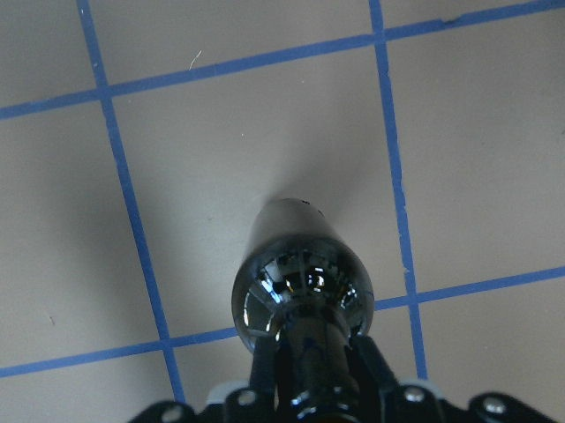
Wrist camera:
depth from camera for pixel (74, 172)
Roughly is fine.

365 millimetres

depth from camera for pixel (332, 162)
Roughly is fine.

365 millimetres

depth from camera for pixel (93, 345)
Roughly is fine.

396 millimetres

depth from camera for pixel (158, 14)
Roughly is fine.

342 millimetres

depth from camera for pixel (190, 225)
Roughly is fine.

375 millimetres

